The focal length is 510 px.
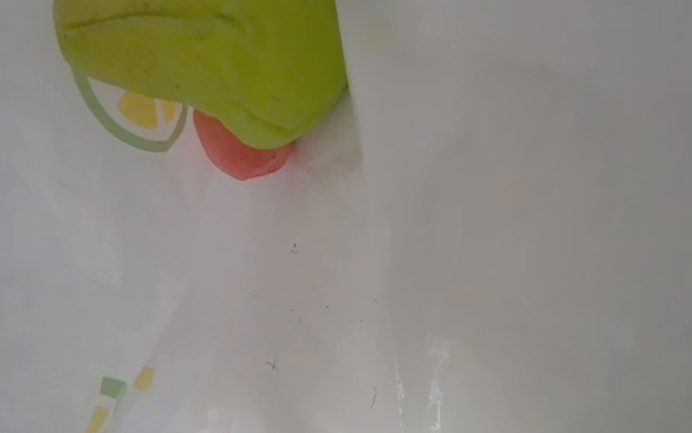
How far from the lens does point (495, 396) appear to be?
0.407 ft

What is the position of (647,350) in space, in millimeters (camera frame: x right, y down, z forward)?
(55, 23, 93)

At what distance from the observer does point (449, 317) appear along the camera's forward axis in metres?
0.134

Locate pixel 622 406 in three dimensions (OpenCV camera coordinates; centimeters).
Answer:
(5.4, 3.5, 9.6)

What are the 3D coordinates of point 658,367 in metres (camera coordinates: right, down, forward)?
(0.057, 0.026, 0.091)

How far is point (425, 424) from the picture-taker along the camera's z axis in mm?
144

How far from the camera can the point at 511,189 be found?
0.384 feet

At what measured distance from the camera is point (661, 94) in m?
0.092

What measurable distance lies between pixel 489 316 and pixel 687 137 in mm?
54

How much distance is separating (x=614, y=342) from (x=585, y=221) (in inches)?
0.89

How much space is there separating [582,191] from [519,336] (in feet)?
0.110

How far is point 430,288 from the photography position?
0.139m

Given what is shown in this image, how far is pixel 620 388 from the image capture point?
3.82 inches

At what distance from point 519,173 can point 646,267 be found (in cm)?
3.2

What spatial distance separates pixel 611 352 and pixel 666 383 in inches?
0.42

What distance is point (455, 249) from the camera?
0.431 ft

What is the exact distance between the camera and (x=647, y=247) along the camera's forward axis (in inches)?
3.68
